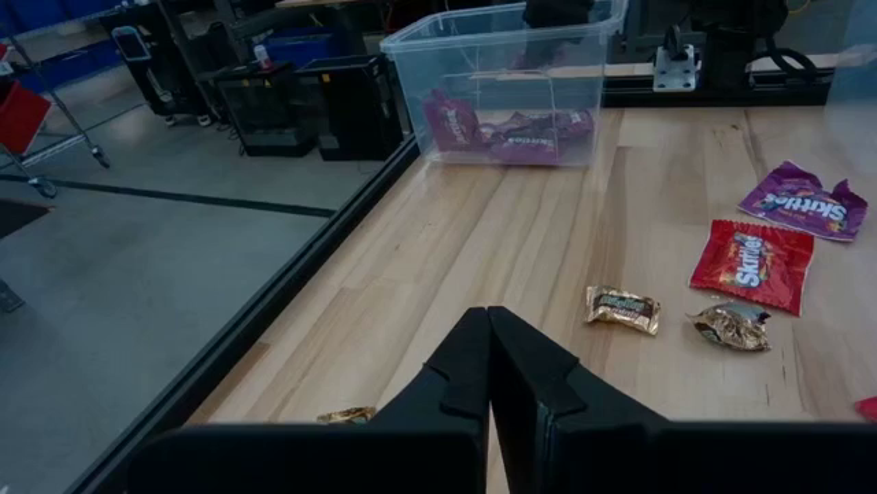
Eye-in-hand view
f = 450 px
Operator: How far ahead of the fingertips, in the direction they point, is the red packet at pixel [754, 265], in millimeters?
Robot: 211 mm.
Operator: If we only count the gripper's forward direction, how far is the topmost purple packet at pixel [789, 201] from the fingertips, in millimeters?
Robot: 285 mm.
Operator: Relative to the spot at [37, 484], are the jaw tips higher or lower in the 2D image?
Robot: Higher.
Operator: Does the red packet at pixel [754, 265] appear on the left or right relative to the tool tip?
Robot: Right.
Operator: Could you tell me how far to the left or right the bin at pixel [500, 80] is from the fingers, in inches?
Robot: 2.0 in to the right.
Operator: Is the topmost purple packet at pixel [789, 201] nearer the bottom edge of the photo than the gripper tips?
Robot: No.
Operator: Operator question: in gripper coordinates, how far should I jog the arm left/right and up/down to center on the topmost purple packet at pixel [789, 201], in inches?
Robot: 11.7 in to the right, 1.4 in down.
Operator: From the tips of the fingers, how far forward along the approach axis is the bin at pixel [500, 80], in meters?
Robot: 0.400 m.
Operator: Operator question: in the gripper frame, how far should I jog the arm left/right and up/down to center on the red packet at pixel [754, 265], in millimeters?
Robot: 224 mm to the right, 68 mm down.
